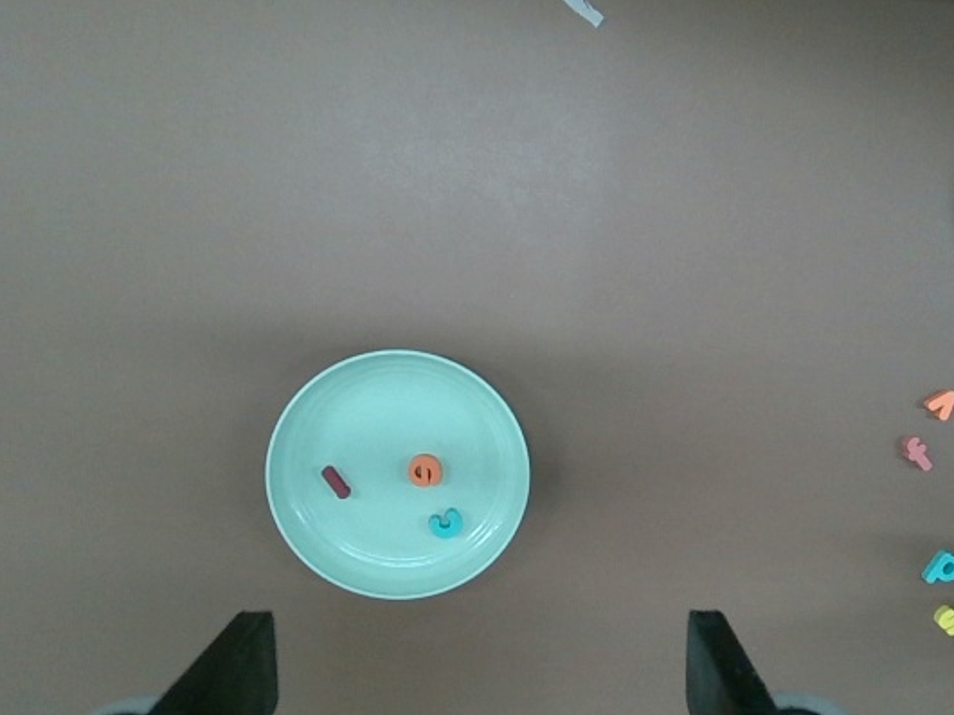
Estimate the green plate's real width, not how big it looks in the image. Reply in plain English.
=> Edge to edge, the green plate spans 7.7 in.
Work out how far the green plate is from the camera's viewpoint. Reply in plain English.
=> In camera coordinates, the green plate has a depth of 21.2 in.
